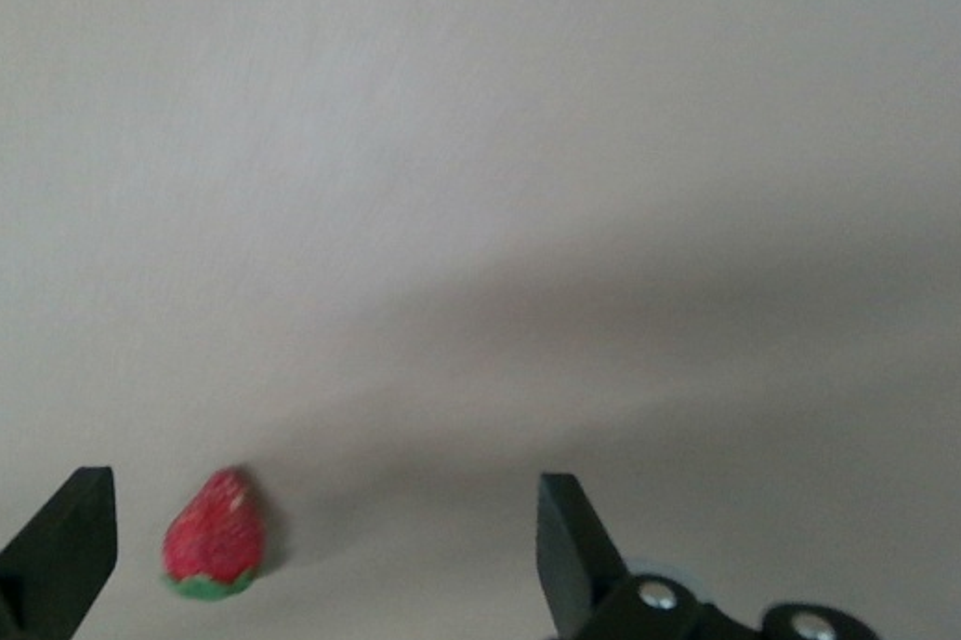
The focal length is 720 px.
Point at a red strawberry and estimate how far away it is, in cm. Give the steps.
Location: (212, 547)
Endpoints: (183, 509), (255, 571)
Span in the image = √((255 − 183)² + (571 − 509)²) = 95 px
Physical span ≈ 3.0 cm
Distance = focal length × physical span / span in the image = 720 × 3.0 / 95 = 22.7 cm
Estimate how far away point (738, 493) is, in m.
0.213
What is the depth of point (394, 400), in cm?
22.8
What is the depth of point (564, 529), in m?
0.125
